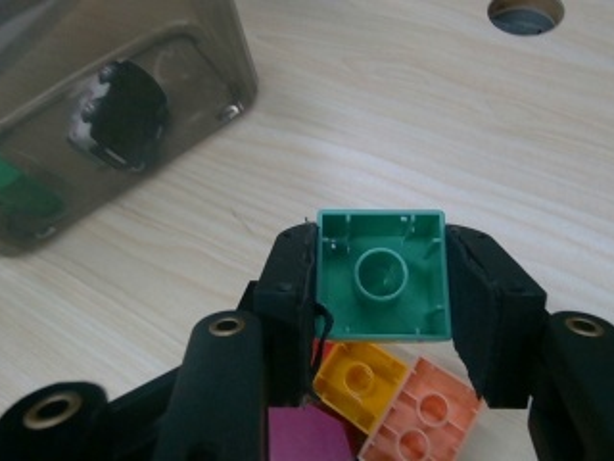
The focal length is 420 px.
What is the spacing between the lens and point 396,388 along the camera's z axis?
0.550 ft

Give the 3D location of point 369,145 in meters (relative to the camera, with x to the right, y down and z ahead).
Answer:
(0.038, -0.052, 0.251)

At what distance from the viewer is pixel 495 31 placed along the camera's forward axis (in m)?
0.268

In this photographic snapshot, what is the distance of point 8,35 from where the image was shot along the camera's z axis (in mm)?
168

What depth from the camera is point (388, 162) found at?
9.56 inches

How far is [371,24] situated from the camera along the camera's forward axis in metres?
0.296

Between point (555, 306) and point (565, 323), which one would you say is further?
point (555, 306)

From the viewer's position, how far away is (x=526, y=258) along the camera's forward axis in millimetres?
201

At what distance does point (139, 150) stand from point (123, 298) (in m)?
0.085

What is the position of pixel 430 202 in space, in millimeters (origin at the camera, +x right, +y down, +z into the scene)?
(69, -15, 226)

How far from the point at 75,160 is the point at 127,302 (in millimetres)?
81

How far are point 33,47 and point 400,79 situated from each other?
195 mm

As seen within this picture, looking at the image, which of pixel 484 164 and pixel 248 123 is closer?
pixel 484 164

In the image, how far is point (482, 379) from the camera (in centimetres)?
7.5

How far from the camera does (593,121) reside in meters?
0.225

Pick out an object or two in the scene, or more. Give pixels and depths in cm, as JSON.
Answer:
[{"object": "magenta brick", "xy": [309, 435], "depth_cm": 16.1}, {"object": "green toy brick", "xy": [380, 275], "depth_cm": 9.7}, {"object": "yellow brick", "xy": [357, 377], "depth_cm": 17.7}, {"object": "bin", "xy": [83, 116], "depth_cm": 21.6}, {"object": "orange brick", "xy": [423, 412], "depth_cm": 16.6}]

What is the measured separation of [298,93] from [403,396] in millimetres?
201

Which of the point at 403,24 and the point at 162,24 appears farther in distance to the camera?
the point at 403,24
